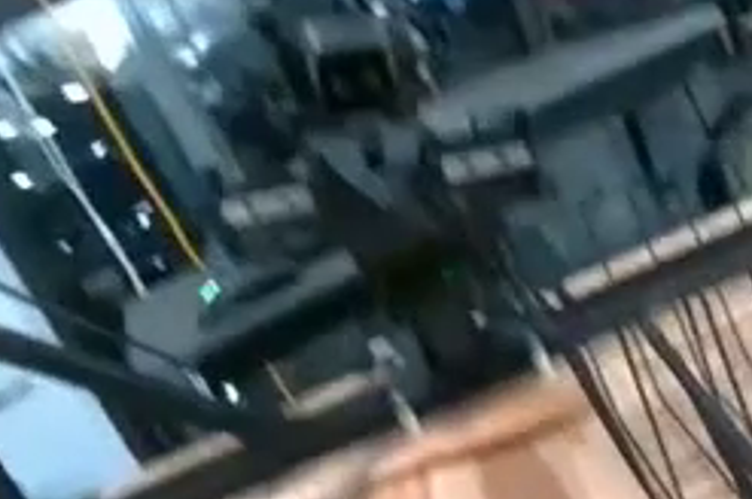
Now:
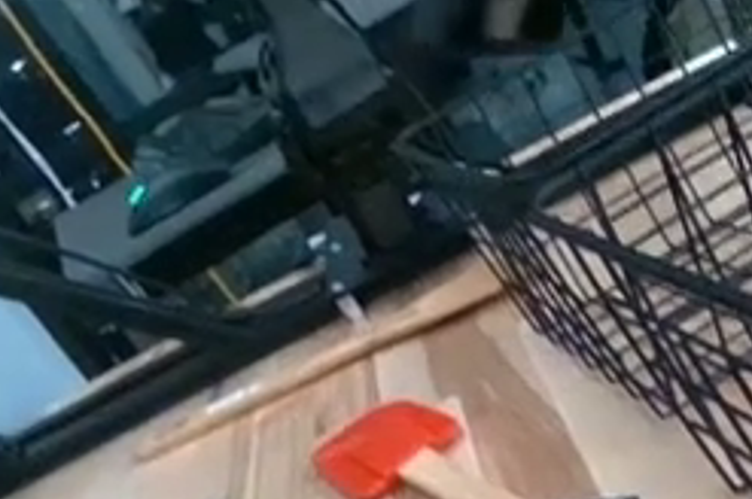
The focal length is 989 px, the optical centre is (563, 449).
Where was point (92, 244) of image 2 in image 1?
[160, 336]
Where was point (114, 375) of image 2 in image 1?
[170, 465]
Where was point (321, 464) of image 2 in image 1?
out of view
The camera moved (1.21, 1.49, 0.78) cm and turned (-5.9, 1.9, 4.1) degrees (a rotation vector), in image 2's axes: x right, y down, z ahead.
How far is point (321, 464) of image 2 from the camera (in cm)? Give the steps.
Same point in image 1: out of view, so can't triangulate
Estimated depth ≈ 52.7 cm
